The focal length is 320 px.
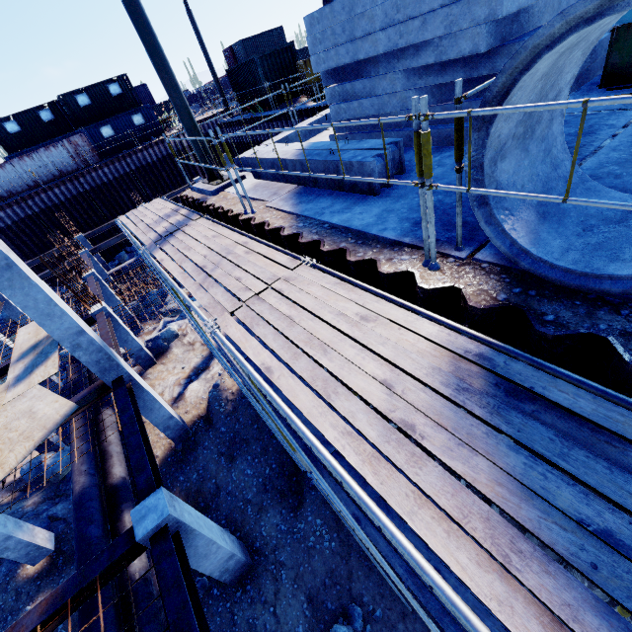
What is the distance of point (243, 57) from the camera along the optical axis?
123 ft

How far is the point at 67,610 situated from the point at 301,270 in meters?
6.48

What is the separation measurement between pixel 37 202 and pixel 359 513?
105 feet

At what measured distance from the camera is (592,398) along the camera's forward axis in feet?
6.15

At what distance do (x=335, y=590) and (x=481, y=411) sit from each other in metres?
7.03

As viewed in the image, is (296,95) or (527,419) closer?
(527,419)

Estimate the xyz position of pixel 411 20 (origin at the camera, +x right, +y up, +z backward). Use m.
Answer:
(1.42, 4.42, -4.72)

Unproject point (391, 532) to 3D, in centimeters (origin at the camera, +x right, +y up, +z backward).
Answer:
(41, -117, -170)

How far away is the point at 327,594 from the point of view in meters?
6.71

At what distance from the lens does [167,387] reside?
13281mm

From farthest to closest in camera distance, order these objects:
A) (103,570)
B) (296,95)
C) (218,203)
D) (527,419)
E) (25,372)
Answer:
1. (296,95)
2. (25,372)
3. (218,203)
4. (103,570)
5. (527,419)

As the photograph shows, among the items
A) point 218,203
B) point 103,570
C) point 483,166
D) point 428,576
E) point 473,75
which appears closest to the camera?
point 428,576

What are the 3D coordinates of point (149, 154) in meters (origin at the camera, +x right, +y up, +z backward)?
(-14.61, 14.18, -27.75)

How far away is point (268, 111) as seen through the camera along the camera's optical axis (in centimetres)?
1898

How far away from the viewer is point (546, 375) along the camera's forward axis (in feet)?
6.75

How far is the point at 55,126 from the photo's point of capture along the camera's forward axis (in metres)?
28.9

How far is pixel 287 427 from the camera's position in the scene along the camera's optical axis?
707 centimetres

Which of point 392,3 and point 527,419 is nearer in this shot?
point 527,419

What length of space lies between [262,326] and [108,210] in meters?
31.3

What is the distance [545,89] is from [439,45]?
10.4 feet

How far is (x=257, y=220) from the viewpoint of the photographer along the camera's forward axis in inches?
218

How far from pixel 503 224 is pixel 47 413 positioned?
11.2 metres

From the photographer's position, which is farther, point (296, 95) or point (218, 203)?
point (296, 95)
